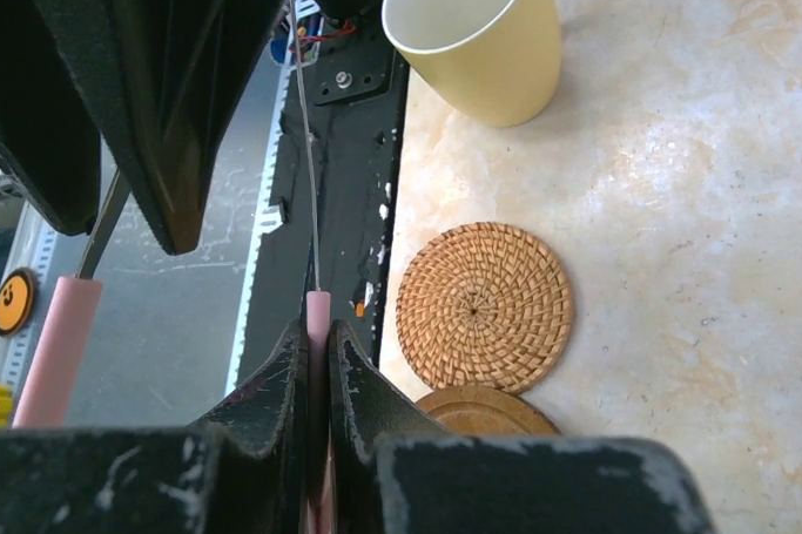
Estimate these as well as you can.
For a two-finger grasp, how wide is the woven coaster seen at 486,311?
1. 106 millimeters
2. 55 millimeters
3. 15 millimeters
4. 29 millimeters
1. 106 millimeters
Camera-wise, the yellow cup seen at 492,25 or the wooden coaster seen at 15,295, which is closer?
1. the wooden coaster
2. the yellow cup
2. the yellow cup
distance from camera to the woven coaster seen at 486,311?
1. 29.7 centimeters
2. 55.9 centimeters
1. 29.7 centimeters
